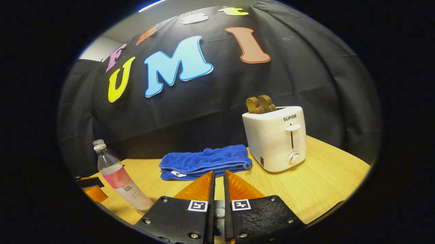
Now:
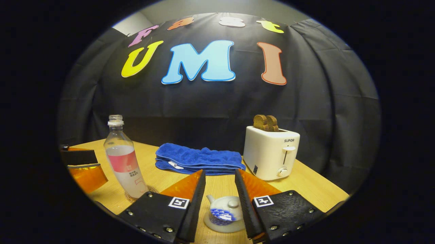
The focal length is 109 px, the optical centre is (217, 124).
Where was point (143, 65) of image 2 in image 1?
[125, 85]
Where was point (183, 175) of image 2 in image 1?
[187, 182]
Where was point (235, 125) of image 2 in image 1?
[231, 116]
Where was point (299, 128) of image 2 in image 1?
[302, 101]
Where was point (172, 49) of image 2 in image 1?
[145, 62]
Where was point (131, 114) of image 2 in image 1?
[130, 135]
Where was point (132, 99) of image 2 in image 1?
[126, 119]
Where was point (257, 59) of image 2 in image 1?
[230, 44]
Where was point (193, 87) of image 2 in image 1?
[176, 91]
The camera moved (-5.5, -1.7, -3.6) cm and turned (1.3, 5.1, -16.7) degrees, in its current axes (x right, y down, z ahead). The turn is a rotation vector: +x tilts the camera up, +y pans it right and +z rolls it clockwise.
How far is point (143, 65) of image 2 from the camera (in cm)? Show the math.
Match in image 1: (125, 85)
Lens distortion: too large to triangulate
Depth ≈ 43.2 cm
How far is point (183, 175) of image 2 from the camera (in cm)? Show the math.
Match in image 1: (187, 182)
Lens distortion: too large to triangulate
Depth ≈ 28.7 cm
